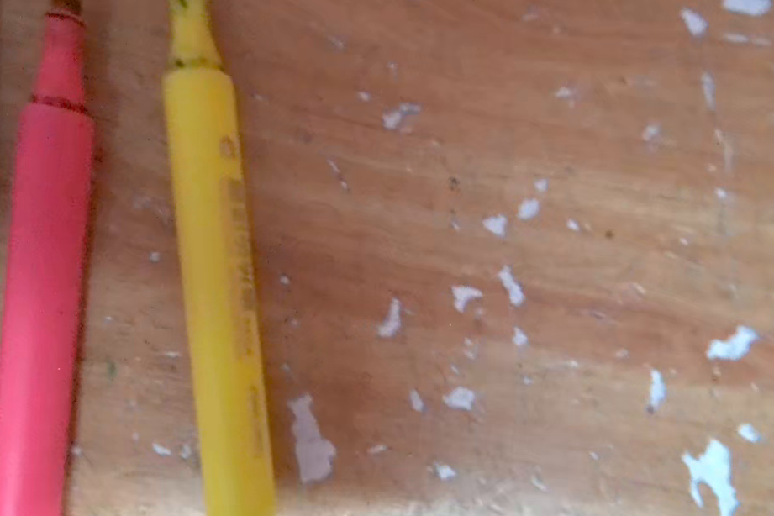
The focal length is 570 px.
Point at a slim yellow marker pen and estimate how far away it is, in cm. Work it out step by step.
Pixel: (218, 295)
Opposite edges: (178, 248), (251, 240)
Size in the image = sqrt((251 - 178)^2 + (248 - 240)^2) = 73 px
Actual size ≈ 1.6 cm
Depth = focal length * actual size / size in the image = 570 * 1.6 / 73 = 12.5 cm
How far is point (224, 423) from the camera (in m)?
0.12
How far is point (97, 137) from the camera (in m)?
0.13
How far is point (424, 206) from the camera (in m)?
0.13
